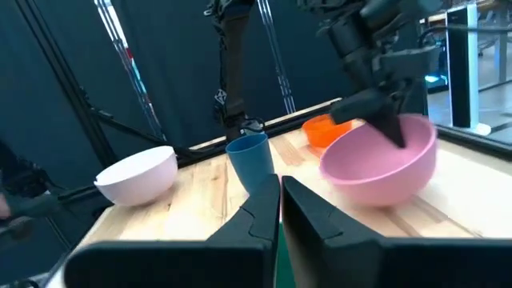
**Question:** Depth to the pink bowl at (x=360, y=164), please. Use cm.
**Answer:** 41.0 cm

**Question:** Relative to the TCP, is the pink bowl at (x=360, y=164) off to the right? Return a boolean.
**Answer:** True

